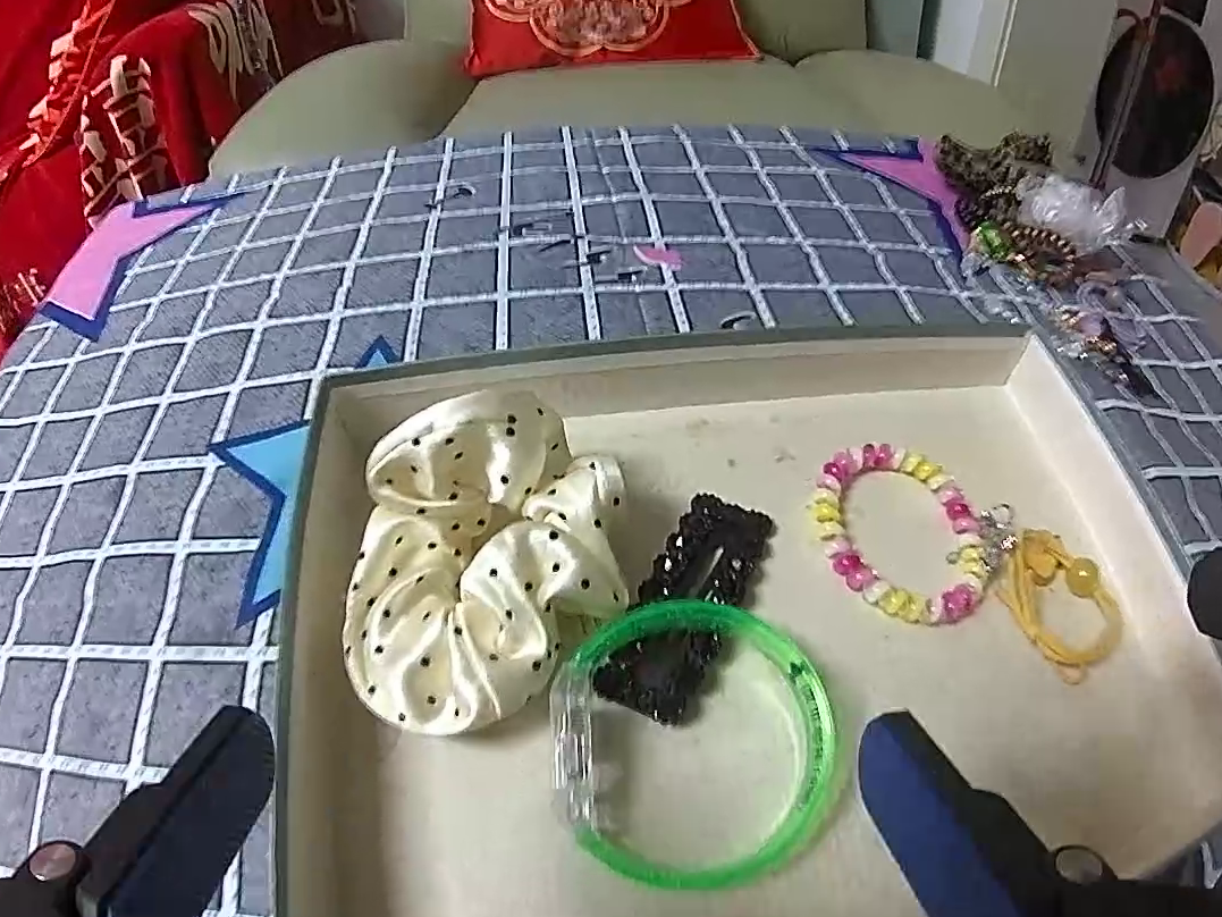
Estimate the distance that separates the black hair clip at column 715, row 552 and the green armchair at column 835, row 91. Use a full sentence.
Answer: The distance separating the black hair clip at column 715, row 552 and the green armchair at column 835, row 91 is roughly 86.5 cm.
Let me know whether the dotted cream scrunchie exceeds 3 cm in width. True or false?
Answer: true
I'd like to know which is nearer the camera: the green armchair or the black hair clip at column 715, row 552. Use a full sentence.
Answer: Comparing the green armchair and the black hair clip at column 715, row 552, the smaller distance from the camera belongs to the black hair clip.
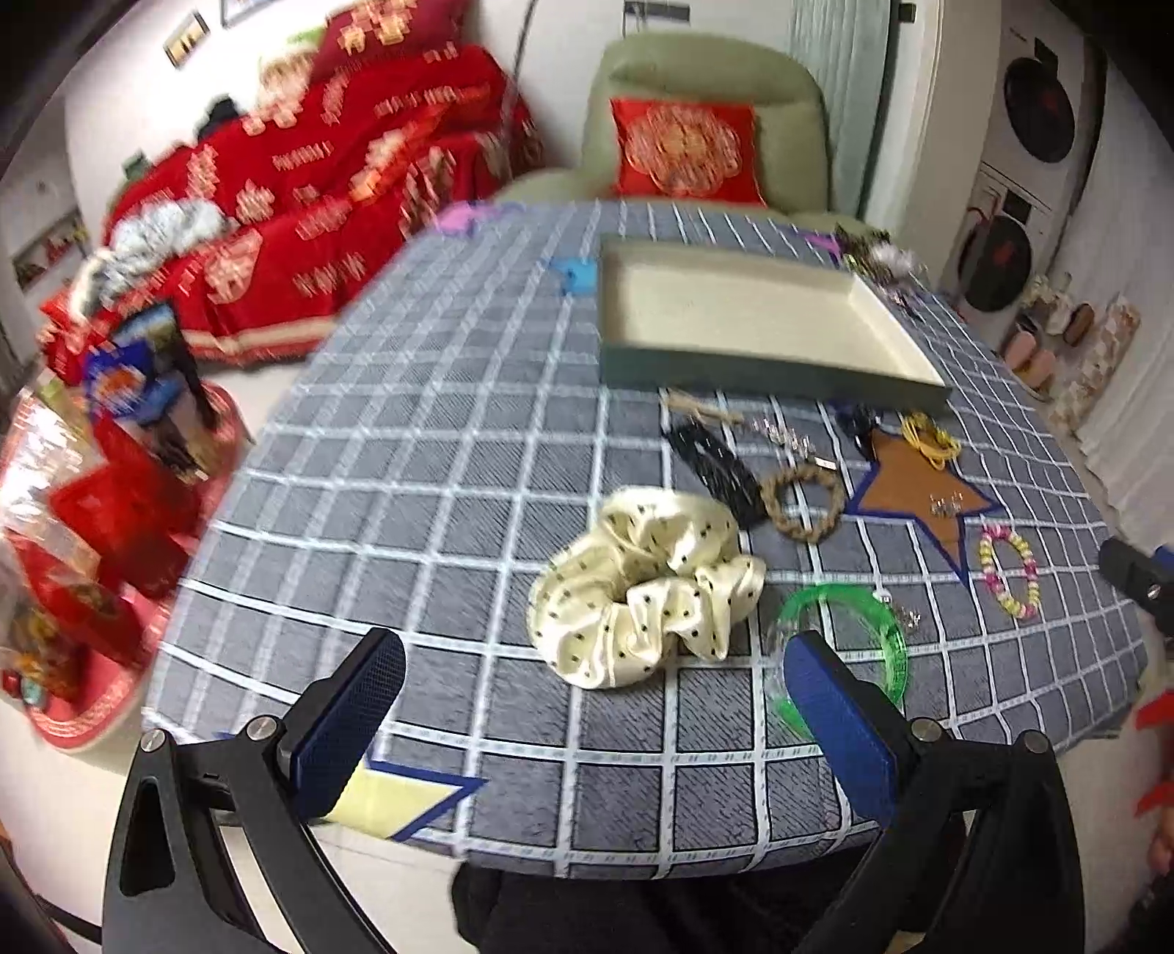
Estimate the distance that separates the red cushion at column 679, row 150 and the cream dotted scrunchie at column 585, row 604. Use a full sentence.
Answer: The distance separating the red cushion at column 679, row 150 and the cream dotted scrunchie at column 585, row 604 is roughly 124.6 cm.
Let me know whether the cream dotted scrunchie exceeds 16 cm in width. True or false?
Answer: false
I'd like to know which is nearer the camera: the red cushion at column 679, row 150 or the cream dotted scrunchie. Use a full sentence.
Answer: Comparing the red cushion at column 679, row 150 and the cream dotted scrunchie, the smaller distance from the camera belongs to the cream dotted scrunchie.
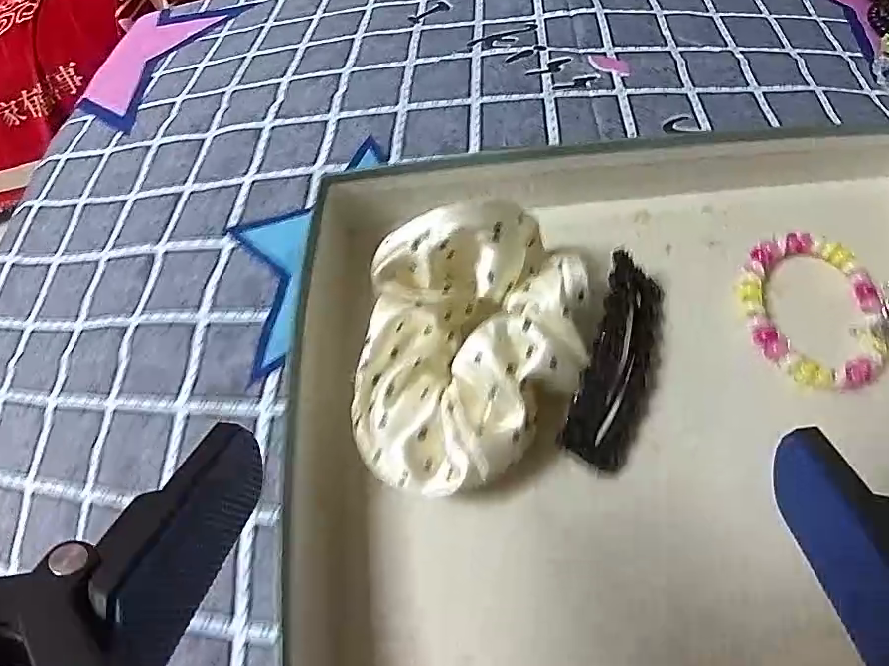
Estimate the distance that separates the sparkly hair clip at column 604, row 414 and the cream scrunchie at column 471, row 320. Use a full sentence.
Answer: The distance separating the sparkly hair clip at column 604, row 414 and the cream scrunchie at column 471, row 320 is roughly 5.4 cm.
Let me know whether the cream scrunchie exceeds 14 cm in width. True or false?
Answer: false
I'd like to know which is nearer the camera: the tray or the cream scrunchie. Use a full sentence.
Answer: Comparing the tray and the cream scrunchie, the smaller distance from the camera belongs to the tray.
